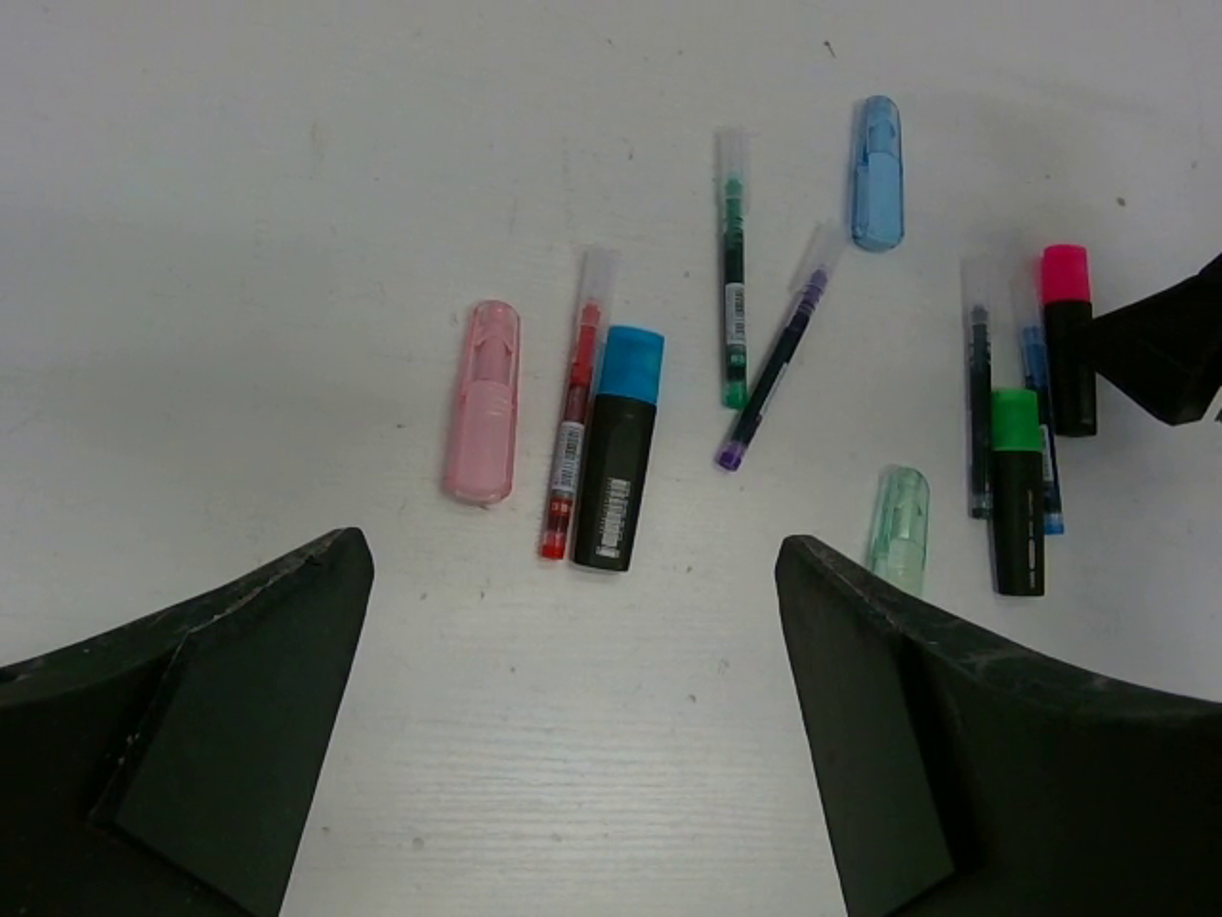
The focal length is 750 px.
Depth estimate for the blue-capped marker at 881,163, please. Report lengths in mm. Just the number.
382

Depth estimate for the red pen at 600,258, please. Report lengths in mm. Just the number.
343

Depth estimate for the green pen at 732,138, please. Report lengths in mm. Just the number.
373

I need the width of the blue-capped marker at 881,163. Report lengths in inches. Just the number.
1.0

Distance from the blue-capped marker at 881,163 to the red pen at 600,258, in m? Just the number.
0.161

